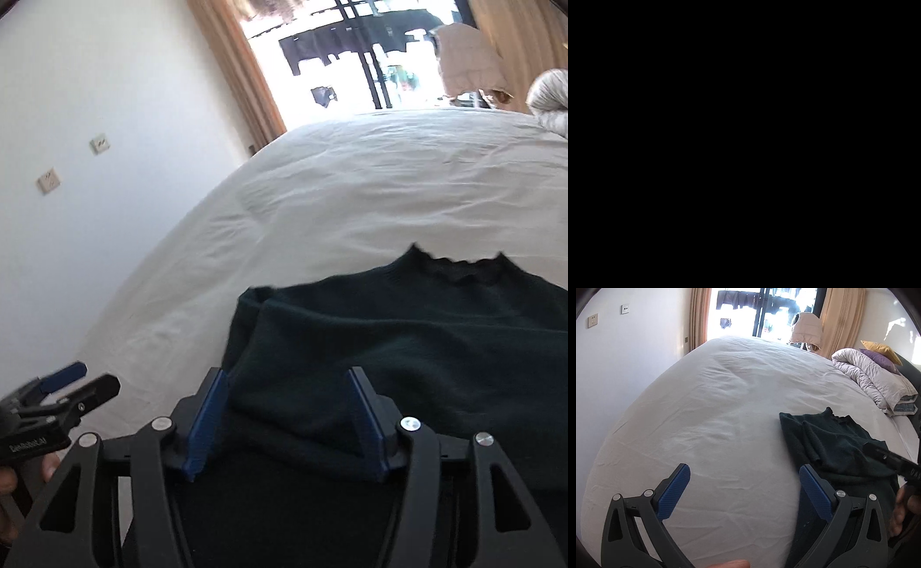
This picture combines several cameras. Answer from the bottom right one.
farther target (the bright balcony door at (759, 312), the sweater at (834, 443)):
the bright balcony door
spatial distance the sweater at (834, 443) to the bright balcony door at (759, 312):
2348 mm
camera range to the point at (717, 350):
566 mm
